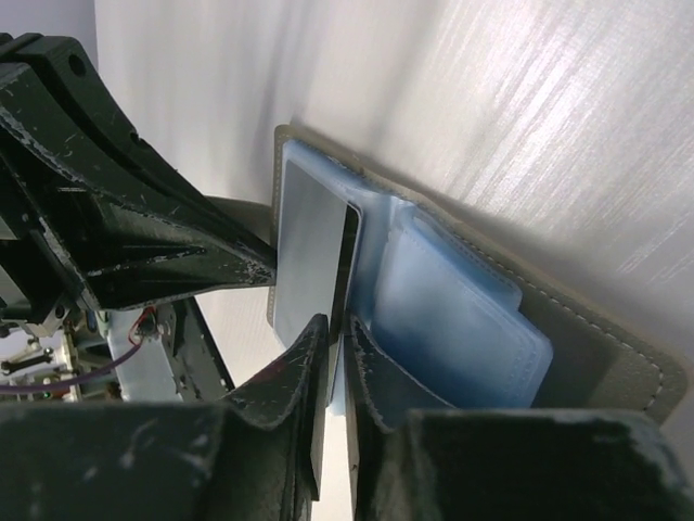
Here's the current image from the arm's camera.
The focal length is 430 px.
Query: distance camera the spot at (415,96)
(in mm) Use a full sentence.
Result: Looking through the camera, the spot at (415,96) is about 123 mm away.
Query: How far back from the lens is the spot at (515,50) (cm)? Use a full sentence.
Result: The distance from the camera to the spot at (515,50) is 9.7 cm.
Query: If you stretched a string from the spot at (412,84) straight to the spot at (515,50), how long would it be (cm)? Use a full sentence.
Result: The 3D distance between the spot at (412,84) and the spot at (515,50) comes to 3.3 cm.
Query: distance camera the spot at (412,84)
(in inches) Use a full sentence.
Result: The distance between the lens and the spot at (412,84) is 4.8 in.
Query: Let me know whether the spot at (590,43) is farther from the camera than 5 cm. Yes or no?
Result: Yes.
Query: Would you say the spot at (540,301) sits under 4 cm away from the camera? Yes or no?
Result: No.
